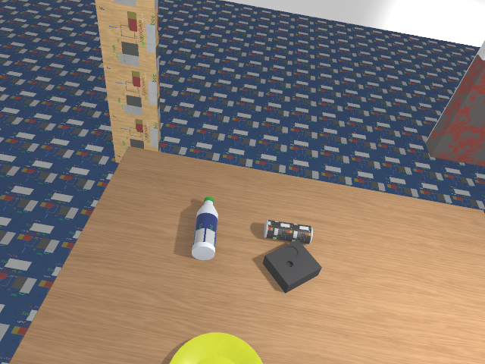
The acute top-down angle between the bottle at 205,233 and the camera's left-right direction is 89°.
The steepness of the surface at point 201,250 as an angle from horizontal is 89°.
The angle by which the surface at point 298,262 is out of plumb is 90°.
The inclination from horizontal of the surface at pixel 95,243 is 0°.
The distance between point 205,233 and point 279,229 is 209 mm.
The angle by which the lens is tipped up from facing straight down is 47°.
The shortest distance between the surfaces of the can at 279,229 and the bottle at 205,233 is 136 mm.
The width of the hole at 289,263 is 19 mm.
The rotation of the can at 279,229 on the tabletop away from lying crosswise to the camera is 4°.
